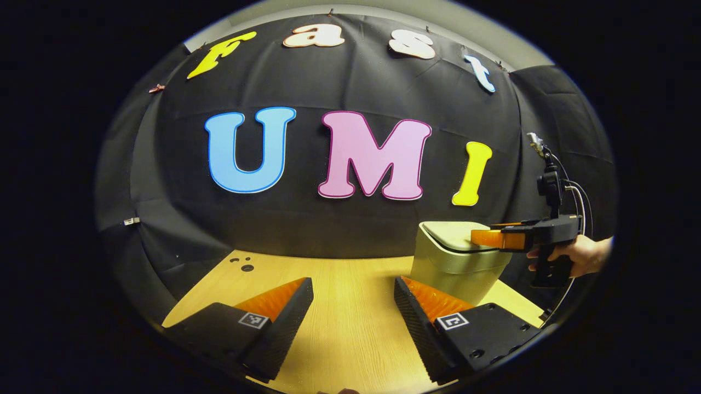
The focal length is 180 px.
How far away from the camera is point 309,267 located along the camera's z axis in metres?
0.620

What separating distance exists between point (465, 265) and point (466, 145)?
1.751ft

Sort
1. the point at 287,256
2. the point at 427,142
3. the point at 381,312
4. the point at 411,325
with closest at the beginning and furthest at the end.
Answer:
1. the point at 411,325
2. the point at 381,312
3. the point at 427,142
4. the point at 287,256

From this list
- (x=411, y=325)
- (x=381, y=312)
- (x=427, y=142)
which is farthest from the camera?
(x=427, y=142)

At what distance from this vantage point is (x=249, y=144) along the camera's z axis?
1.463 ft

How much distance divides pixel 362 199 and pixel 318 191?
0.145 m

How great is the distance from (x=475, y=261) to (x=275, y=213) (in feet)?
1.900

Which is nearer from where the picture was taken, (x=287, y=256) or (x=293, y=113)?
(x=293, y=113)

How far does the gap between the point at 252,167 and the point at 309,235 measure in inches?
13.01

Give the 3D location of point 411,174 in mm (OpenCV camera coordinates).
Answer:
(199, -103, 547)

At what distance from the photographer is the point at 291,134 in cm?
45.9

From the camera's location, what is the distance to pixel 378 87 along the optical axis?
44.4 centimetres

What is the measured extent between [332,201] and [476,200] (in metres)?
0.598

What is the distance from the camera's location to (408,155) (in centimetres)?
52.5

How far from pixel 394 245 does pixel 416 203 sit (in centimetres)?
21.6

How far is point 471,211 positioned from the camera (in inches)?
24.76

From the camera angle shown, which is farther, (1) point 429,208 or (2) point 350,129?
(1) point 429,208

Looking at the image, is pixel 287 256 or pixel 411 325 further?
pixel 287 256

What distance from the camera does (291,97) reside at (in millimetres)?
421

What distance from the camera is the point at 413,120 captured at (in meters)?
0.491

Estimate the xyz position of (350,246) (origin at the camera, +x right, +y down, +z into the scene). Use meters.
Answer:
(-0.002, 0.192, 0.649)

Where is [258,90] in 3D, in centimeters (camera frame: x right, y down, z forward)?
(-29.6, -40.9, 39.2)

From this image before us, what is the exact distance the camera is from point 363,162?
51.4cm
